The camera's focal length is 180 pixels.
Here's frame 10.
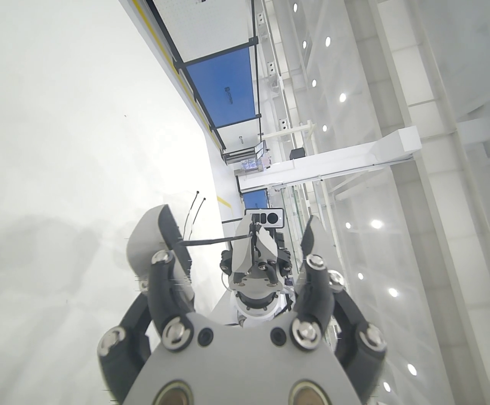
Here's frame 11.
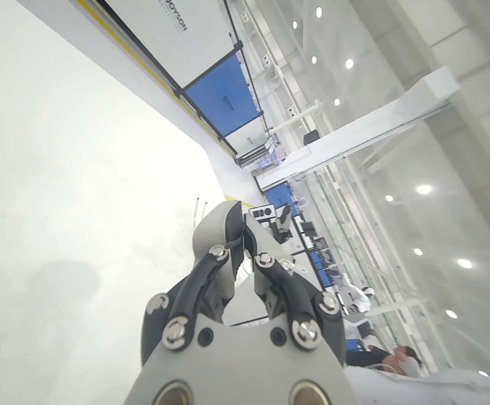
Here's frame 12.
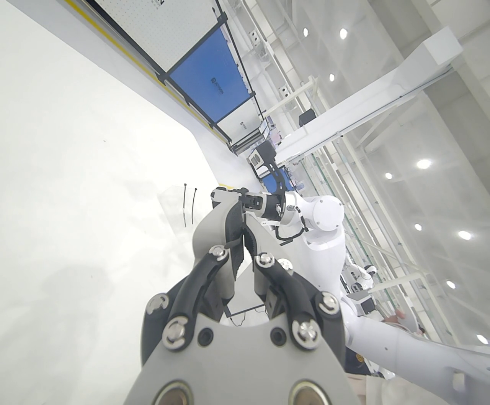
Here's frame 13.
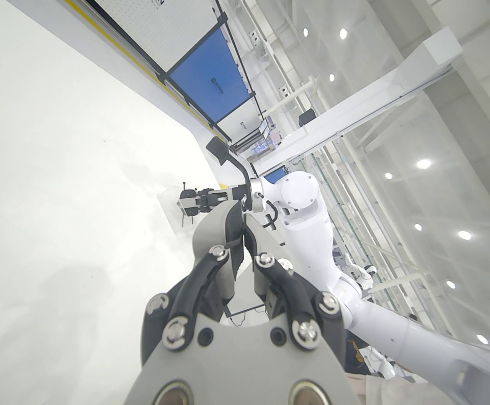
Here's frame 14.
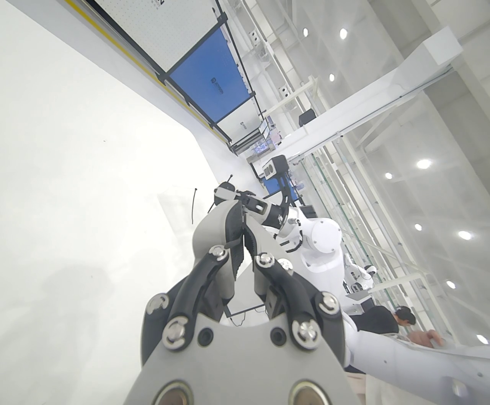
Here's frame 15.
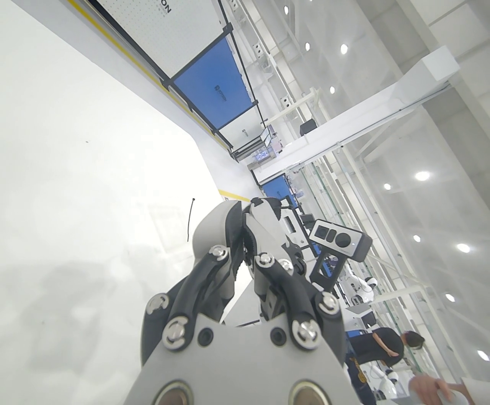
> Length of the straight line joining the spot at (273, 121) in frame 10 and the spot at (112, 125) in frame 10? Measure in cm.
About 495 centimeters
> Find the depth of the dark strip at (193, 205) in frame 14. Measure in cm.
About 47 centimeters
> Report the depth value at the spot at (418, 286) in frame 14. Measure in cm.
About 377 centimeters
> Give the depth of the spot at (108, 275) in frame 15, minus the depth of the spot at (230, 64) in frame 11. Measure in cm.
-184 centimeters
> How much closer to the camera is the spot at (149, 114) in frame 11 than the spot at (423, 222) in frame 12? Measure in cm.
273 centimeters
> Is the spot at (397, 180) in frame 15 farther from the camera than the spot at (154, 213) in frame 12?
Yes
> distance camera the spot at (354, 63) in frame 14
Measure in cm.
About 288 centimeters
